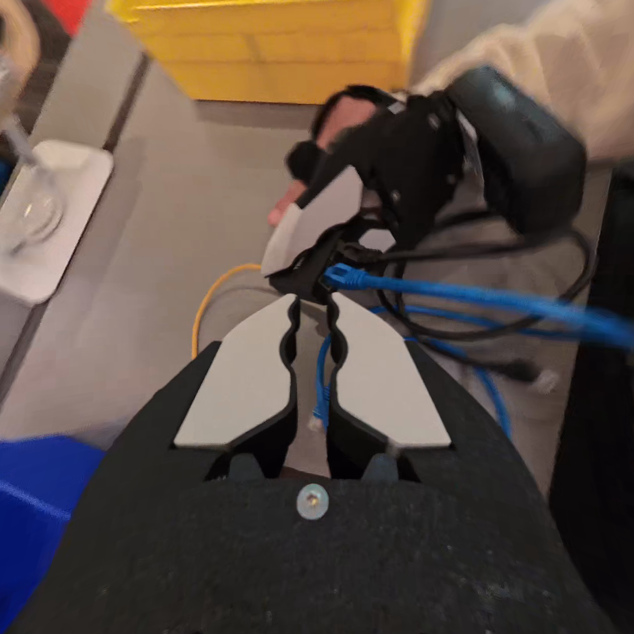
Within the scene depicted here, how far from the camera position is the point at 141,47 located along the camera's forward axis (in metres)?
0.40

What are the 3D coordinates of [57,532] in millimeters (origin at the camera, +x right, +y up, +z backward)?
(-279, -231, -285)

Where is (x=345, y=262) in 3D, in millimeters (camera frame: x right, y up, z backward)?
(19, 37, -179)

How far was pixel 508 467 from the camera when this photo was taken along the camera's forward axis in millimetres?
58

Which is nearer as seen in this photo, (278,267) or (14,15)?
(278,267)

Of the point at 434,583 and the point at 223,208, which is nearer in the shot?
the point at 434,583

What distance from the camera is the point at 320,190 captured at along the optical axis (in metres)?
0.16

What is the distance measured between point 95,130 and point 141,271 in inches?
9.91

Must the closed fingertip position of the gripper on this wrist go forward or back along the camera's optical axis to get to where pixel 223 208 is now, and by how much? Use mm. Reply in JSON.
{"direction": "forward", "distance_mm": 180}

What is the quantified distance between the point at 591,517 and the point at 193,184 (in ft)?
1.72

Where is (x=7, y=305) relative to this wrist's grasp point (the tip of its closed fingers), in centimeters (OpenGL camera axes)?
(-42.3, 0.6, -22.1)

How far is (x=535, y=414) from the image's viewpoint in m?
0.22

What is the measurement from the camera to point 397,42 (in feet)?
0.75

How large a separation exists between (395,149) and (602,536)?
13.46 inches

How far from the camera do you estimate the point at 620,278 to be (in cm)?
22.8

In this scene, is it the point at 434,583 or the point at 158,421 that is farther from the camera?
the point at 158,421

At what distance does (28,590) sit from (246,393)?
43.7cm

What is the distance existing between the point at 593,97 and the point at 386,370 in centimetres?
27.3

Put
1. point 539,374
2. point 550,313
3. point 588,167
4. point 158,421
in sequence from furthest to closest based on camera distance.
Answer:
point 588,167
point 539,374
point 550,313
point 158,421

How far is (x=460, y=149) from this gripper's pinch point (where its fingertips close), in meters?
0.14

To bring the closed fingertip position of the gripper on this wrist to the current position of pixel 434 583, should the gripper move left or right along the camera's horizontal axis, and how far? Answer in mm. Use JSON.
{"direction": "right", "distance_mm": 19}

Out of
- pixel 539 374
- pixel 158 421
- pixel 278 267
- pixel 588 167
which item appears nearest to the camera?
pixel 158 421

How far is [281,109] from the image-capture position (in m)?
0.33

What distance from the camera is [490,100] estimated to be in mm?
134

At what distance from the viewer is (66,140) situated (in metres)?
0.40

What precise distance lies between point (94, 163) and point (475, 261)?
0.51m

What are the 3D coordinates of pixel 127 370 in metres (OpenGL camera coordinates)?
(-0.220, -0.062, -0.308)
